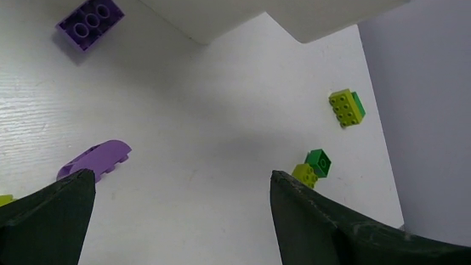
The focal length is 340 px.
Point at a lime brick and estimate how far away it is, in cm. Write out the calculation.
Pixel: (303, 172)
Endpoints: (295, 166), (316, 181)
Size in the image = √((316 - 295)² + (181 - 166)²) = 26 px
Real size ≈ 3.6 cm
Distance = focal length × real size / size in the image = 340 × 3.6 / 26 = 47.1 cm
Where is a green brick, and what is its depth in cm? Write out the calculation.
Pixel: (316, 158)
Endpoints: (310, 152), (328, 172)
Size in the image = √((328 - 310)² + (172 - 152)²) = 27 px
Real size ≈ 4.0 cm
Distance = focal length × real size / size in the image = 340 × 4.0 / 27 = 50.4 cm
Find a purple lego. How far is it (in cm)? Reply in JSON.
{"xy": [92, 19], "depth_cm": 30.3}
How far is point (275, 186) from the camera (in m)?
0.138
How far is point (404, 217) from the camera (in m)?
0.769
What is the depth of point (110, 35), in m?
0.333
